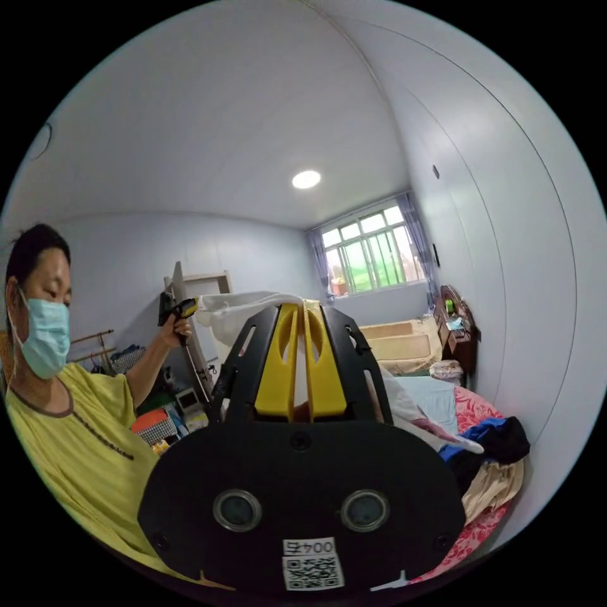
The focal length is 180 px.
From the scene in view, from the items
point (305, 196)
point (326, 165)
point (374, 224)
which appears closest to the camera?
point (326, 165)

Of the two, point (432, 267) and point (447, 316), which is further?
point (432, 267)

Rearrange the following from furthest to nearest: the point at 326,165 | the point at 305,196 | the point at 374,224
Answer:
1. the point at 374,224
2. the point at 305,196
3. the point at 326,165

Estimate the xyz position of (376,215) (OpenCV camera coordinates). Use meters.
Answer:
(2.738, -3.421, 5.551)

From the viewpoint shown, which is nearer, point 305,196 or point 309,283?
point 305,196

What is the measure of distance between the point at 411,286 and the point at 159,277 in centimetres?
717.4

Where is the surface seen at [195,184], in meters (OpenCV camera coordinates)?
(-2.001, -2.361, 2.475)

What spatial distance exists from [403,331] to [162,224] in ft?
21.151

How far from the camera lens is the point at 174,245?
3.143 meters

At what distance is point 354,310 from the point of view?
6.574 metres

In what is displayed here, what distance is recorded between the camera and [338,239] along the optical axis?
655.2cm

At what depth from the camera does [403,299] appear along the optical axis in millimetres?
5541

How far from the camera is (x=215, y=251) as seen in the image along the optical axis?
400.7 cm

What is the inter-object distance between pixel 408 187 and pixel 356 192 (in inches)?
72.10

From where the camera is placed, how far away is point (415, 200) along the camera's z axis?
4373mm

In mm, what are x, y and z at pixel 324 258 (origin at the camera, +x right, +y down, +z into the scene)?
(925, -2085, 6964)

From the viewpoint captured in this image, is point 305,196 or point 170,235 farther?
point 305,196

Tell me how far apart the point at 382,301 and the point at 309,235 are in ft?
12.937

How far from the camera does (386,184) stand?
401.7 cm

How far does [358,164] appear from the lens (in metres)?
2.996

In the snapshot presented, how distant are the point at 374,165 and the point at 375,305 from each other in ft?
14.771

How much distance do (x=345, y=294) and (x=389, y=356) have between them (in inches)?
158.69

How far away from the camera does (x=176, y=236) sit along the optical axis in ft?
10.336
